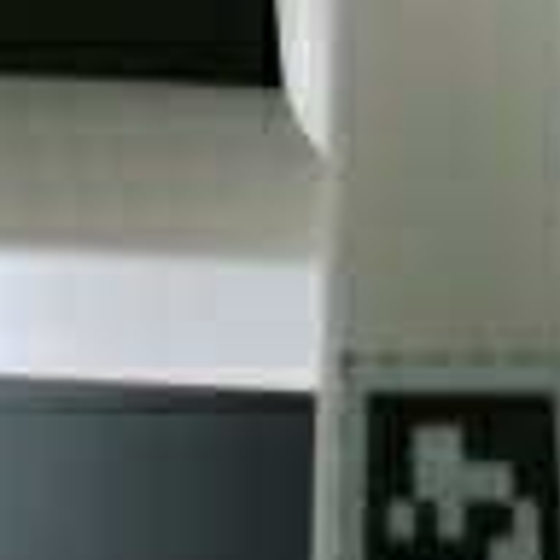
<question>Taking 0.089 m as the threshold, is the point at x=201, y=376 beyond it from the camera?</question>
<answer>yes</answer>
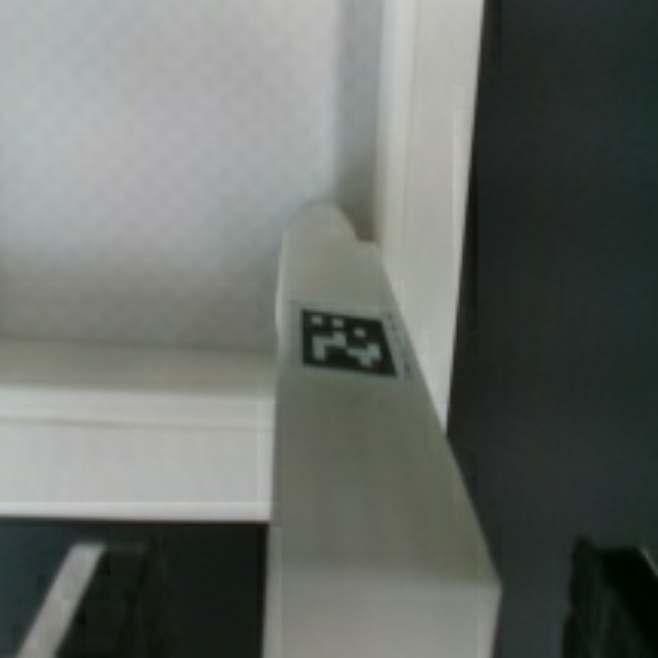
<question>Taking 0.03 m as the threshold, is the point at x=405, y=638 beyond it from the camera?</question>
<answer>yes</answer>
